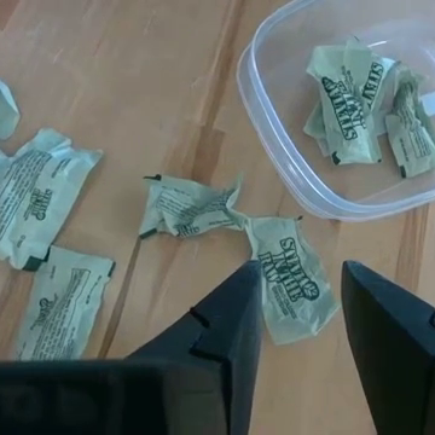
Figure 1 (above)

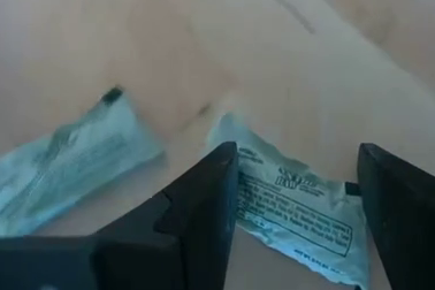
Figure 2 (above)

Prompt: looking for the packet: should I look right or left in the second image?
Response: Left

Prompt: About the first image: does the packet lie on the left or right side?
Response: Right

